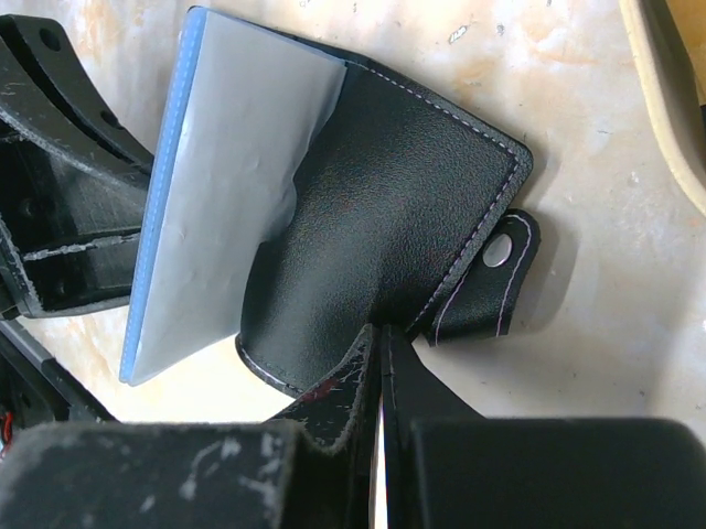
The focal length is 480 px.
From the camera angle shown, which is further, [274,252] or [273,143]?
[274,252]

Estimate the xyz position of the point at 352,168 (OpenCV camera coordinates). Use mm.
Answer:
(0, -29, 145)

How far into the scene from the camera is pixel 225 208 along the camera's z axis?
0.453 feet

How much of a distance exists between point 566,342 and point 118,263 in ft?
0.510

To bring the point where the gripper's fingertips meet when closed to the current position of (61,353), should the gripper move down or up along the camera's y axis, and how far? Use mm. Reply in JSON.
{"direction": "down", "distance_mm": 37}

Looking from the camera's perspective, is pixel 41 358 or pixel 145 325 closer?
pixel 145 325

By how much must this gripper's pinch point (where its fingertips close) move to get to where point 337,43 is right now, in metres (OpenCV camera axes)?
(-0.015, -0.096, 0.014)

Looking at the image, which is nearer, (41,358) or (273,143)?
(273,143)

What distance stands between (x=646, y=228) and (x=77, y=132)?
0.582ft

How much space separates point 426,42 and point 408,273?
6.9 centimetres

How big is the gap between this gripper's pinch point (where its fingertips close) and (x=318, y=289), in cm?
2.5

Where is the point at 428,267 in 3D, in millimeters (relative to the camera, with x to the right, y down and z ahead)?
(21, 1, 133)

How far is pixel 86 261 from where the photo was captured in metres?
0.184

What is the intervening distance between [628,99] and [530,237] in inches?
1.57

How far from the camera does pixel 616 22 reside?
0.354 ft

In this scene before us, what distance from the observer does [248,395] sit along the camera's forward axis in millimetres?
208

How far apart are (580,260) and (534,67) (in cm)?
5.2

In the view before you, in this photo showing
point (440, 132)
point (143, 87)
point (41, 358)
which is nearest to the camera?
point (440, 132)

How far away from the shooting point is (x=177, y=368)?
24.3 centimetres

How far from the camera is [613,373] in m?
0.114

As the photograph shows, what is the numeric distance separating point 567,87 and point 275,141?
0.080 meters

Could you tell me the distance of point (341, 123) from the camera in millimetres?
147

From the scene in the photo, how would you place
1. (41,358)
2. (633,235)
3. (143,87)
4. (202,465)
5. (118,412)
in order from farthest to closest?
(41,358), (118,412), (143,87), (633,235), (202,465)

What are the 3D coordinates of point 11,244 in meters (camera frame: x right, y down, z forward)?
(-0.113, -0.007, 0.169)

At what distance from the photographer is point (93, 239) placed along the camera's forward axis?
173 millimetres

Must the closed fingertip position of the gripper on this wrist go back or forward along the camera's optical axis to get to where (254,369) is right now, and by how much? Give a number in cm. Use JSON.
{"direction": "forward", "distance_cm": 2.1}

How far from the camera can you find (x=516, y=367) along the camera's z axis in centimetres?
13.0
